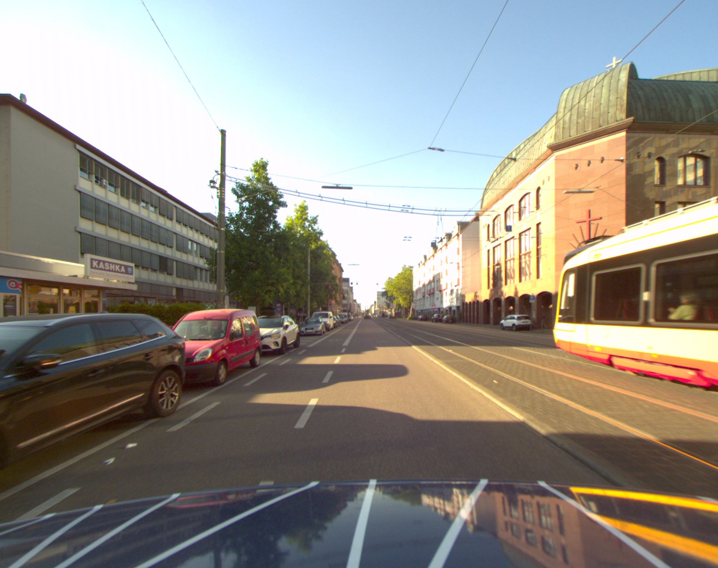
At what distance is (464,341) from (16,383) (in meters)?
16.5

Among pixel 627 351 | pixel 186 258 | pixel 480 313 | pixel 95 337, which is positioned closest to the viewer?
pixel 95 337

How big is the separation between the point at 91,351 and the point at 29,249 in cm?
2790

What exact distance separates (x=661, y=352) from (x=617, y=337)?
1.12 meters

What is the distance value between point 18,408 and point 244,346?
19.2 feet

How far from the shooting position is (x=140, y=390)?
467 centimetres

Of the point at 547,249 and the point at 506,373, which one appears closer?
the point at 506,373

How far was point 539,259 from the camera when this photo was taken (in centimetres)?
3173

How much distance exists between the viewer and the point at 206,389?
7739mm

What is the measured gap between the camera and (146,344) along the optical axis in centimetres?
503

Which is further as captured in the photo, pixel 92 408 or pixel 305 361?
pixel 305 361

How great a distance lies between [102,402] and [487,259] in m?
46.4

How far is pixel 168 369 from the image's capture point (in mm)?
5363

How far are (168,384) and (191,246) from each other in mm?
45533

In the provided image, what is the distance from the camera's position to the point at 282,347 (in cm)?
1301

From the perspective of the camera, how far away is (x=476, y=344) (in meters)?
15.2

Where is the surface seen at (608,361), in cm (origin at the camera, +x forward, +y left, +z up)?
(735, -591, -183)

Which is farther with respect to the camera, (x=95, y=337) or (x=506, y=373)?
(x=506, y=373)

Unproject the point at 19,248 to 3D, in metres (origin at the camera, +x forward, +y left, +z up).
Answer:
(23.39, 22.60, 2.24)

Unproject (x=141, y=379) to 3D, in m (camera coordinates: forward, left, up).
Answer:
(4.73, 3.11, -1.39)

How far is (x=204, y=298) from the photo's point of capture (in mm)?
48157

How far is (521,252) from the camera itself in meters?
35.5

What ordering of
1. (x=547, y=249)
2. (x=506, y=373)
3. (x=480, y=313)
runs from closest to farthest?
(x=506, y=373), (x=547, y=249), (x=480, y=313)
